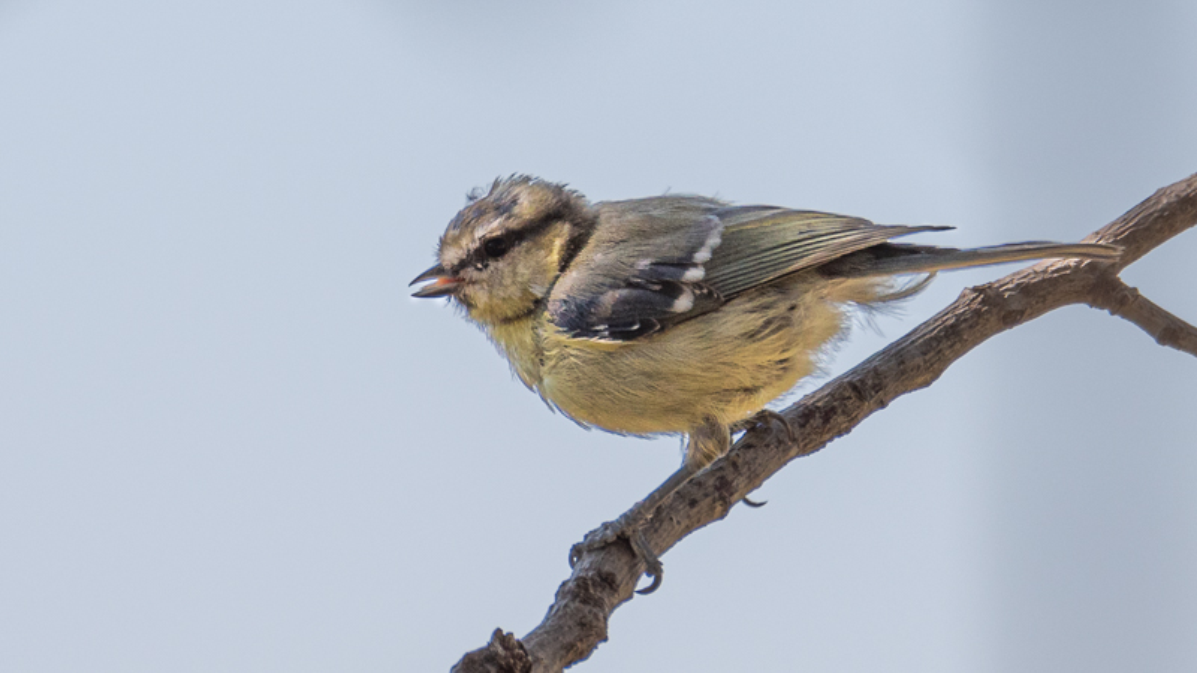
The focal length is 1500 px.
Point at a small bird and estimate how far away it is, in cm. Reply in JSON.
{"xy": [675, 307], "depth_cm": 23.7}
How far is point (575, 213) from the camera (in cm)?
26.2
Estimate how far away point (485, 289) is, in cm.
24.9
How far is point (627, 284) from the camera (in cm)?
24.3
